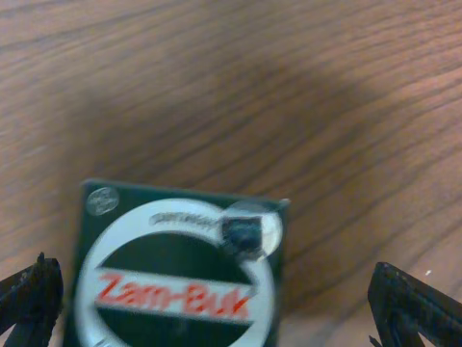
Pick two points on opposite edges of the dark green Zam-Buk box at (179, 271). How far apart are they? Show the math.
Real span: about 6.0 cm
Edge pixels: (76, 262), (280, 280)
Span in the image = sqrt((280 - 76)^2 + (280 - 262)^2) = 205 px
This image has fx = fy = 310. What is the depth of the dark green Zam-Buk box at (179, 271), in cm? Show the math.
Distance from the camera = focal length * real span / span in the image = 310 * 6.0 / 205 = 9.1 cm
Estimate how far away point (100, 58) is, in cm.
13.0
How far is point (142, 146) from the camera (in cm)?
12.4
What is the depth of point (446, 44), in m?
0.129
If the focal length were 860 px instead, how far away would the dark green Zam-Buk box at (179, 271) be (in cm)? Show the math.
Distance from the camera = focal length * real span / span in the image = 860 * 6.0 / 205 = 25.2 cm
